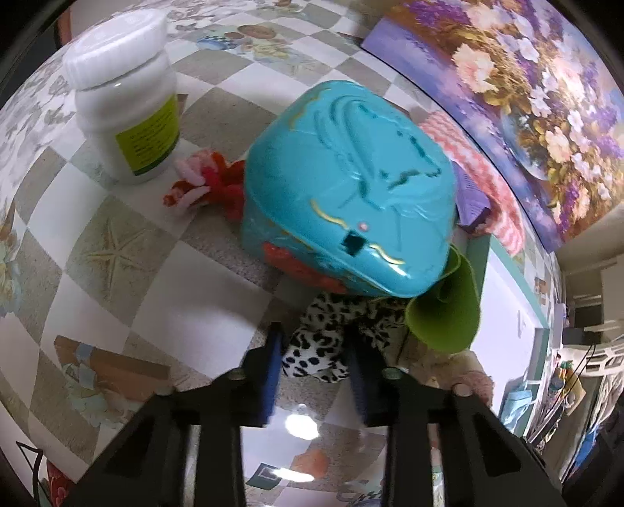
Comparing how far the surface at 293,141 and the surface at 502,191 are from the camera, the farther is the surface at 502,191.
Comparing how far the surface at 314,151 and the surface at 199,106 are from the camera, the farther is the surface at 199,106.
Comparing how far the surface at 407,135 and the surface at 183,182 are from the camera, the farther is the surface at 183,182.
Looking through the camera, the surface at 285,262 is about 109 mm away.
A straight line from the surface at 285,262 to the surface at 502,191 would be 253 mm long.
